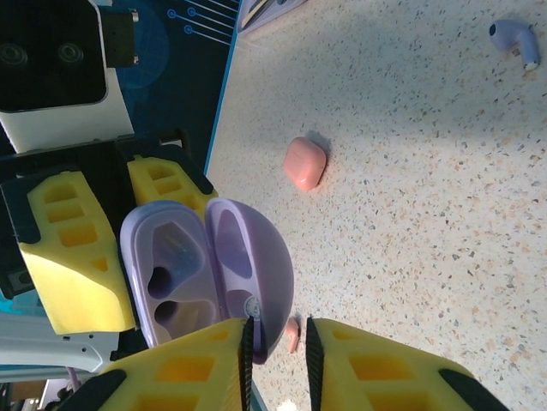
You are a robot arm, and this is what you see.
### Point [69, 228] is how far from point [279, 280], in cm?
6.9 cm.

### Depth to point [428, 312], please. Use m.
0.198 m.

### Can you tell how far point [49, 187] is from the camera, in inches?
4.8 in.

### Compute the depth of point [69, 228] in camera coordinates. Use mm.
107 mm.

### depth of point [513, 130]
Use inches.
6.7 in.

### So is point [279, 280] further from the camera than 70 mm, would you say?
Yes.

